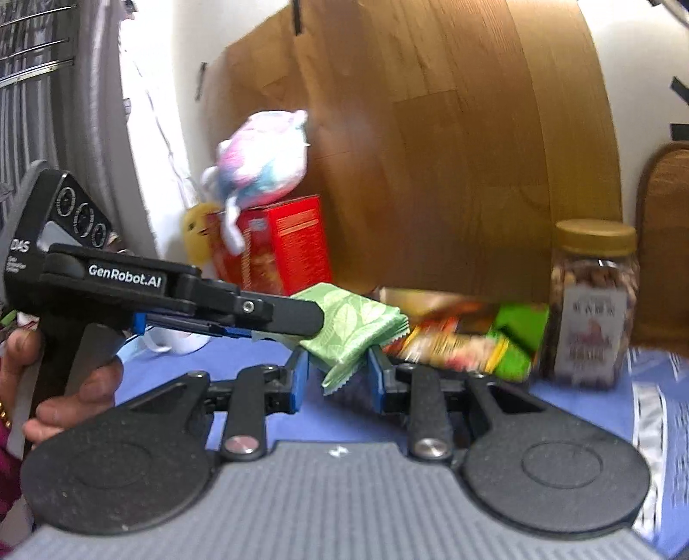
Prompt: Which is the more faraway one, the surface at (x=535, y=341) or the surface at (x=91, y=319)?
Response: the surface at (x=535, y=341)

Prompt: closer one? the surface at (x=334, y=41) / the surface at (x=492, y=155)
Response: the surface at (x=492, y=155)

Prompt: Tell me the distance between the camera and the surface at (x=473, y=231). In inches, please.
Response: 14.0 inches

Prompt: Do you think the surface at (x=274, y=308) or the surface at (x=207, y=96) is closer to the camera?
Response: the surface at (x=274, y=308)

Prompt: dist the surface at (x=91, y=319) to the surface at (x=334, y=41), in inches?
Response: 17.0 inches

